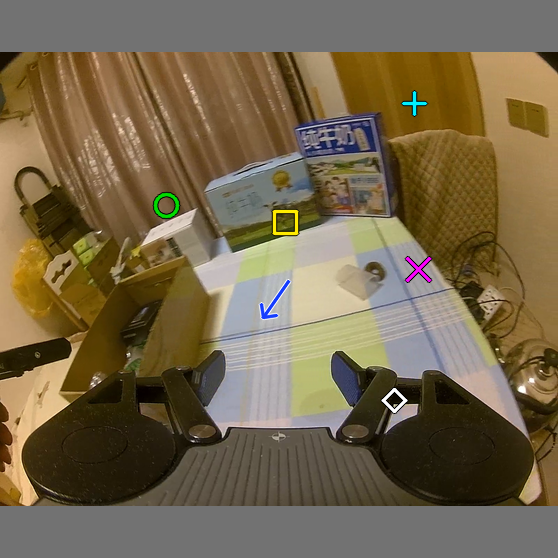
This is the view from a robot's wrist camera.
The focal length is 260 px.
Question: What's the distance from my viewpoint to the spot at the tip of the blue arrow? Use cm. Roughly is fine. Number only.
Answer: 52

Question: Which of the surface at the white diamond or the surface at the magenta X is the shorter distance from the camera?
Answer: surface at the white diamond

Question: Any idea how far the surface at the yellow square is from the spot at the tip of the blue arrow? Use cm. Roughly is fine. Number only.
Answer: 32

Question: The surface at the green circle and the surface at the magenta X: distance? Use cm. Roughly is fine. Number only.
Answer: 166

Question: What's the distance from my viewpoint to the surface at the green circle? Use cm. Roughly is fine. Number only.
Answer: 162

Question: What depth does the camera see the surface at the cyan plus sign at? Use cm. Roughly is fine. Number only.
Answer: 54

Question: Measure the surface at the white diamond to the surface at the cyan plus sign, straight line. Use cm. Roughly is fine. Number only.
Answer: 85

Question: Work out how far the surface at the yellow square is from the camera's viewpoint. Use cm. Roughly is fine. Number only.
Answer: 71

